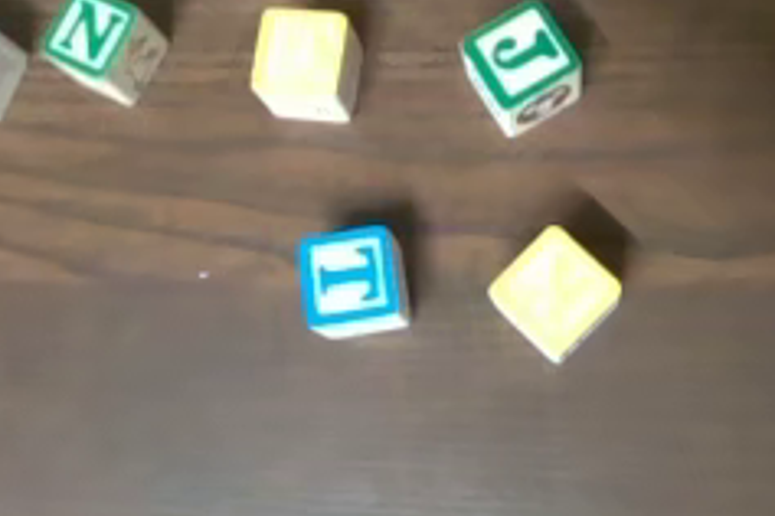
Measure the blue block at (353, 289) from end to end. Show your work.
Actual size ≈ 3.4 cm
Endpoints: (343, 231), (361, 334)
Apparent size = √((361 - 343)² + (334 - 231)²) = 105 px
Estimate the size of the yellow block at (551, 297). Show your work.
Actual size ≈ 3.1 cm
Endpoints: (519, 329), (591, 258)
Apparent size = √((591 - 519)² + (329 - 258)²) = 101 px
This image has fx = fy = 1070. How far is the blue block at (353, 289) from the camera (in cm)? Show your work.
Distance from the camera = focal length × actual size / apparent size = 1070 × 3.4 / 105 = 34.6 cm
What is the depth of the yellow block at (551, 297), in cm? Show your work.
Distance from the camera = focal length × actual size / apparent size = 1070 × 3.1 / 101 = 32.8 cm
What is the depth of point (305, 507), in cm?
36.0
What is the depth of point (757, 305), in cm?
34.5
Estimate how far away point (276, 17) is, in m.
0.366
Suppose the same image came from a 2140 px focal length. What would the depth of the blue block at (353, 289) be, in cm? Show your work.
Distance from the camera = focal length × actual size / apparent size = 2140 × 3.4 / 105 = 69.3 cm
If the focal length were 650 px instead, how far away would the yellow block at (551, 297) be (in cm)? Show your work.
Distance from the camera = focal length × actual size / apparent size = 650 × 3.1 / 101 = 20.0 cm
